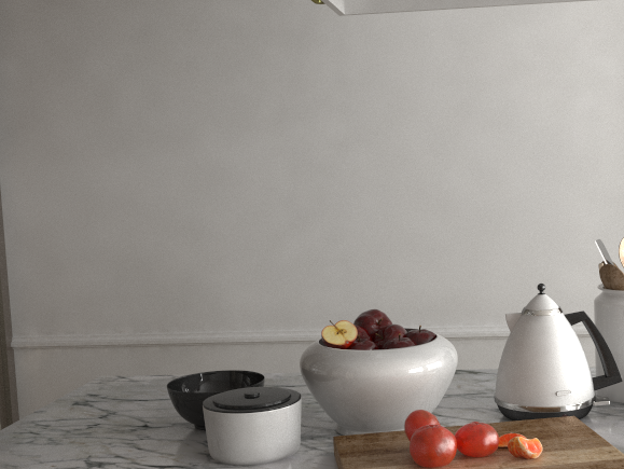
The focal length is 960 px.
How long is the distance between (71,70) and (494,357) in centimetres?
172

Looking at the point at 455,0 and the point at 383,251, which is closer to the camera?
the point at 455,0

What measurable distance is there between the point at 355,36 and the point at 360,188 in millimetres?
497

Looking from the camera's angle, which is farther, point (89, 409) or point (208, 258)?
point (208, 258)

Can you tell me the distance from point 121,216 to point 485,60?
134 centimetres

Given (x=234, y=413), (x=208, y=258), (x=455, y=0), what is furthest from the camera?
(x=208, y=258)

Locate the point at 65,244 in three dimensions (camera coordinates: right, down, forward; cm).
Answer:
(-85, 3, 340)

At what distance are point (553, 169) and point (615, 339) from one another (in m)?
1.42

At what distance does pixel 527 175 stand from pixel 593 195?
0.73ft

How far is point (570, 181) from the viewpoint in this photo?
3036 mm

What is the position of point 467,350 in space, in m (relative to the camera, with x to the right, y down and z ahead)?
(0.52, 0.39, 3.15)

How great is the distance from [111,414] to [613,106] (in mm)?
1908

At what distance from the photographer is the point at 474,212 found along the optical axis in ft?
10.2

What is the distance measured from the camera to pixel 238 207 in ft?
10.7

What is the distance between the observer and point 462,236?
10.2 ft

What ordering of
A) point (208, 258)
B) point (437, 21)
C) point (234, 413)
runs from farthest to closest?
1. point (208, 258)
2. point (437, 21)
3. point (234, 413)

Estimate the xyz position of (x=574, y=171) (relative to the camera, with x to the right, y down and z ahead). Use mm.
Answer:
(849, -203, 3031)

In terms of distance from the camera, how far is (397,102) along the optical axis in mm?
3128

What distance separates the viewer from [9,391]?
11.3 ft

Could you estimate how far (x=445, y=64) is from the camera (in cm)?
309

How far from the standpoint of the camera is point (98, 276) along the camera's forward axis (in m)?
3.38

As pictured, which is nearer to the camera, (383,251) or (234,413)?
(234,413)

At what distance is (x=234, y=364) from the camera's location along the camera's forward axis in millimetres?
3311
